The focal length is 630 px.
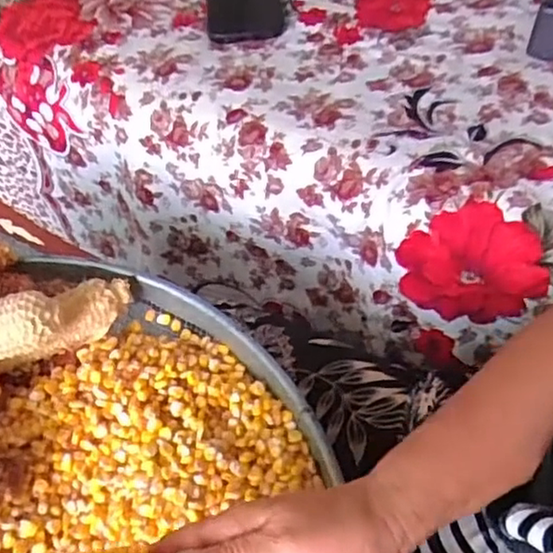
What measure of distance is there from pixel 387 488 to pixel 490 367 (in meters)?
0.102

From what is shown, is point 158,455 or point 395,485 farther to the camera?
point 158,455

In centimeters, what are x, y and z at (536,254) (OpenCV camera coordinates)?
(18.4, -1.5, 46.6)

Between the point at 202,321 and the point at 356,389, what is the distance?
0.132 meters

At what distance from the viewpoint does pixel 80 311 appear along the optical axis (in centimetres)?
46.9

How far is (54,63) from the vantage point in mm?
619

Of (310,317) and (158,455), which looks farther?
(310,317)

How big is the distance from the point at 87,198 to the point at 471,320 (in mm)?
436

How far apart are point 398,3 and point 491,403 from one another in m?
0.460

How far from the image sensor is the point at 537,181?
1.602 ft

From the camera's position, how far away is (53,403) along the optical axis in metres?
0.453

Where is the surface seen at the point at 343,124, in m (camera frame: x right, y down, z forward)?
(0.055, -0.127, 0.539)

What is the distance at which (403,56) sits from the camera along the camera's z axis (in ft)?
1.977

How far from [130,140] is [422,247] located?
0.943ft

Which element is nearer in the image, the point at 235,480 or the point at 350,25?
the point at 235,480

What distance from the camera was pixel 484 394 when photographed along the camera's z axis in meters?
0.349

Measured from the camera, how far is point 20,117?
0.659 meters

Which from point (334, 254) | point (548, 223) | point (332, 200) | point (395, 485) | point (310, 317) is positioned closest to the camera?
point (395, 485)

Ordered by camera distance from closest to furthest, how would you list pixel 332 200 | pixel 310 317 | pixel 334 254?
1. pixel 332 200
2. pixel 334 254
3. pixel 310 317

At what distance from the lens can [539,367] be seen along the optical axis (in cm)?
35.0

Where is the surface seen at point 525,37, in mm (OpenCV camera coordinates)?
(230, -222, 616)

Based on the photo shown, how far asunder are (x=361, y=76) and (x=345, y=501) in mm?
410

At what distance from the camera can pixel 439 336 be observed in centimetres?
56.0
